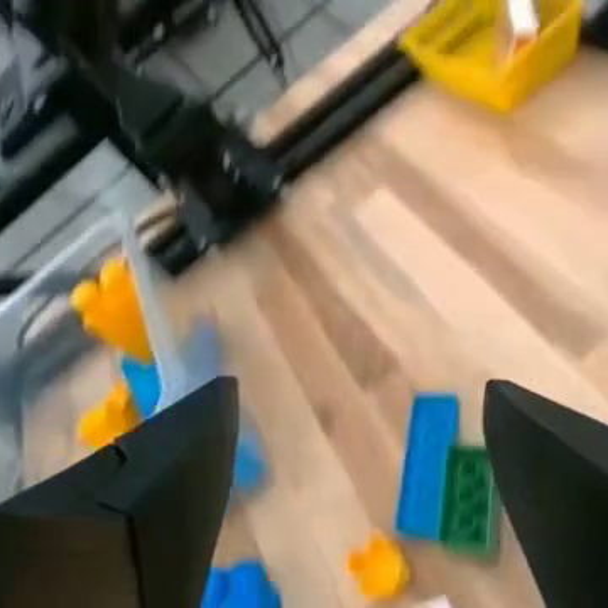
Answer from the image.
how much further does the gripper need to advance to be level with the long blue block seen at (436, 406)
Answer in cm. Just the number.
24.7
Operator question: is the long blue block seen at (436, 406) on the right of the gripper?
yes
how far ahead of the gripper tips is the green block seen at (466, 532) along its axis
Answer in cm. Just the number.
16.3
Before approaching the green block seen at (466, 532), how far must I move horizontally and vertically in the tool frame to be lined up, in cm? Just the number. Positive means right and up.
+8.2, -18.6
